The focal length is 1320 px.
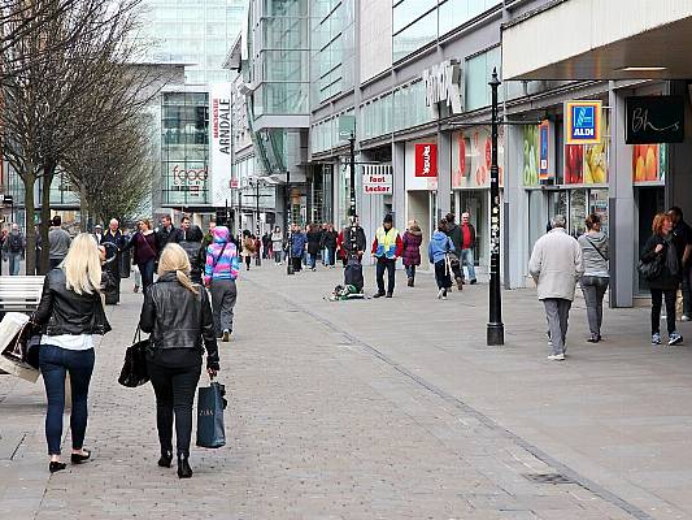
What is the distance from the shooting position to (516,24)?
19.4 metres

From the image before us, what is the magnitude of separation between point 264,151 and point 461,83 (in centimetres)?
4169

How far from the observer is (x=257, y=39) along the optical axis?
77.9 m

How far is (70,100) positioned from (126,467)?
18.5m

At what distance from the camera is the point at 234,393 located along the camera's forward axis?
44.6ft

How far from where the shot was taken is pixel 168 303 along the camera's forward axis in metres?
9.16

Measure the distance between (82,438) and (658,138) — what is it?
524 inches

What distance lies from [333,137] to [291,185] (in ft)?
51.7

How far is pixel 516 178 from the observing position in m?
31.3

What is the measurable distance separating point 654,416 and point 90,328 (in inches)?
205

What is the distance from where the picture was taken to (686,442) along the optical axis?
34.0 ft

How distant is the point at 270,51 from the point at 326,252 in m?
20.3

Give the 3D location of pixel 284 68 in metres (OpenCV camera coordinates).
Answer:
(-3.16, -9.90, 68.37)

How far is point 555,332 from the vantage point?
53.1 feet

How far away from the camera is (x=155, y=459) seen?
9.69m

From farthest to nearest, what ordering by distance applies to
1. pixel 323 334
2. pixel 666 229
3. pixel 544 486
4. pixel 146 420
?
pixel 323 334 > pixel 666 229 > pixel 146 420 > pixel 544 486

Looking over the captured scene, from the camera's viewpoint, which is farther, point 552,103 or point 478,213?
point 478,213

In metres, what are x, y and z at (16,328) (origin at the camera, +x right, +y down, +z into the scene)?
(-2.57, 0.53, 10.30)

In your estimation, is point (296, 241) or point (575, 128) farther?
point (296, 241)

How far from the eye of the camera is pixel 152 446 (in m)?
10.3

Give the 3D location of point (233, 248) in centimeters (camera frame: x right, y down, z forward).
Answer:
(-163, -16, 1909)

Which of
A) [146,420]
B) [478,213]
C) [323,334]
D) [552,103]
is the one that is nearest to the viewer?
[146,420]

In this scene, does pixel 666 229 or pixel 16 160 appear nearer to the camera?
pixel 666 229
